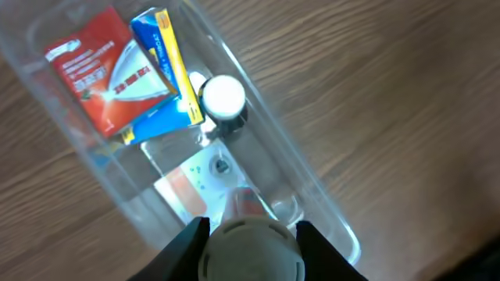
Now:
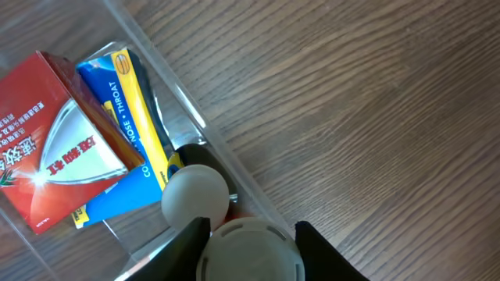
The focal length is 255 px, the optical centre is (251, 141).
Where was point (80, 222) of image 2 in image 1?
[127, 140]
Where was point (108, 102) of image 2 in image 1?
[153, 49]
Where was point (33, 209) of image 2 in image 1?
[103, 118]
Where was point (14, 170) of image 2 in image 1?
[91, 89]
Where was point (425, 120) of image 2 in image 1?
[393, 80]
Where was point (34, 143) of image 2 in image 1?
[106, 70]
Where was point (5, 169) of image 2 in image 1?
[85, 88]
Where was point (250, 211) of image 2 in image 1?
[253, 145]
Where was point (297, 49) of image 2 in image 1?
[293, 20]
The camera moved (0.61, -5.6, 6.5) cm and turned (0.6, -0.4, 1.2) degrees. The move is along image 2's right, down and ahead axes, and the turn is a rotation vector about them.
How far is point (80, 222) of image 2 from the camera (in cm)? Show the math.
Same point in image 1: (127, 140)
Lens distortion: small
Corrected for the turn = (127, 140) rotated by (-0.6, 0.4, -1.2) degrees = (129, 145)
Shift in y = 145 - 222 = -77 px
Pixels from centre = 145 - 141 = 4 px
Depth = (focal length · move down - pixels from centre · move ahead) / shift = (255 · (-5.6) - 4 · 6.5) / (-77) = (-1428 - 26) / (-77) = -1454 / (-77) = 18.9 cm
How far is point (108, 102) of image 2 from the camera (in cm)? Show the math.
Same point in image 1: (153, 49)
Lens distortion: small
Corrected for the turn = (153, 49) rotated by (-0.6, 0.4, -1.2) degrees = (154, 54)
Shift in y = 54 - 102 = -48 px
Pixels from centre = 54 - 141 = -87 px
Depth = (focal length · move down - pixels from centre · move ahead) / shift = (255 · (-5.6) - (-87) · 6.5) / (-48) = (-1428 - (-565.5)) / (-48) = -862.5 / (-48) = 18.0 cm
